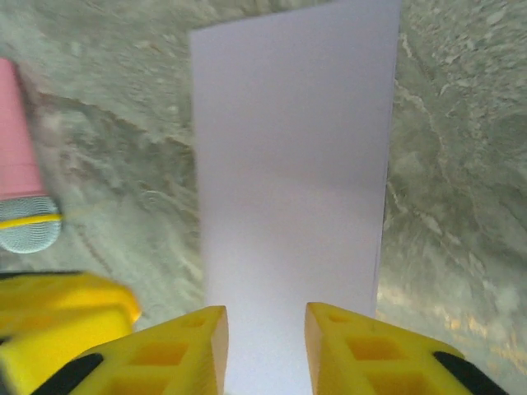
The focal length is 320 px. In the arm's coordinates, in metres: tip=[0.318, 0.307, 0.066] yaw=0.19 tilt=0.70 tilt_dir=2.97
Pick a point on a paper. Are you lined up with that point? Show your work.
Paper: at (293, 86)
Spot straight below the gripper: (345, 261)
Gap right in the picture ≈ -0.023 m
Gap up in the picture ≈ 0.071 m
Picture right, in the arm's axes = (cos(yaw), sin(yaw)) = (cos(0.19), sin(0.19)) = (0.982, 0.189)
Picture up, in the arm's axes = (-sin(yaw), cos(yaw)) = (-0.189, 0.982)
Move = gap right × picture right + gap up × picture up = -0.023 × (0.982, 0.189) + 0.071 × (-0.189, 0.982) = (-0.036, 0.065) m
New position = tip + move = (0.318, 0.307) + (-0.036, 0.065) = (0.282, 0.372) m
Distance to move = √((-0.036)² + 0.065²) = 0.074 m
Lined up (within 0.02 m)? 0.074 ≥ 0.02, so no
